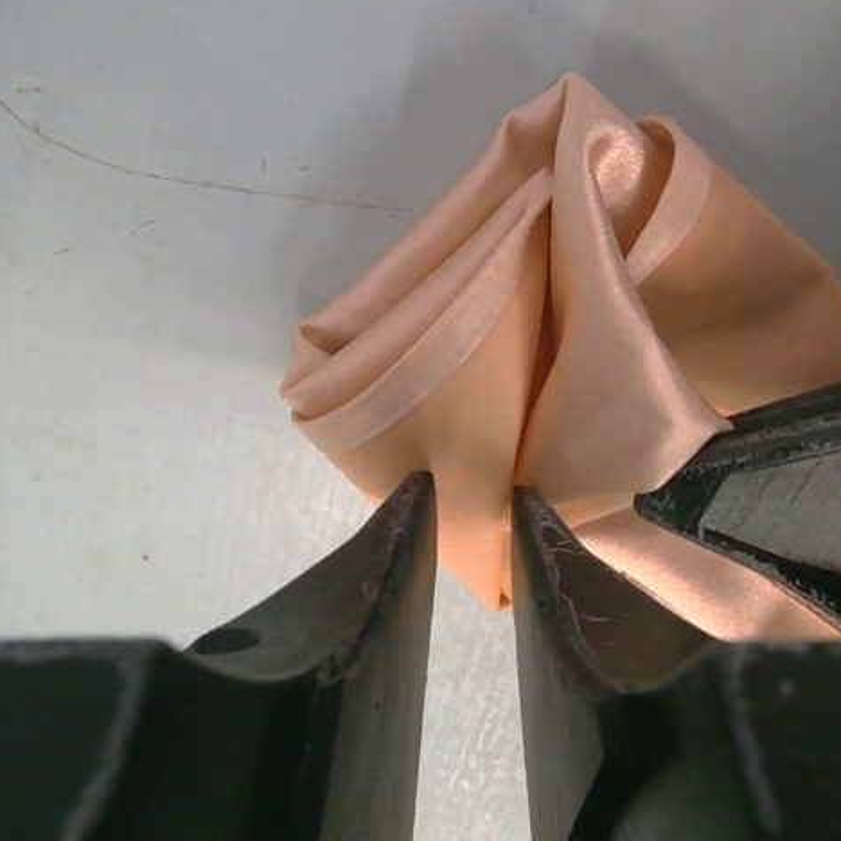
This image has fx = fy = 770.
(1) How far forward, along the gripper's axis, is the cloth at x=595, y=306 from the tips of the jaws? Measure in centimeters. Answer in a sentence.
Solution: Ignoring sideways offset, the cloth at x=595, y=306 is ahead of the fingertips along the approach axis by 1.3cm.
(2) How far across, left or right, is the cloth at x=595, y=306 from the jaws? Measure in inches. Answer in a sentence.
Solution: The sideways correction needed to align the end effector with the cloth at x=595, y=306 is 0.8in to the right.
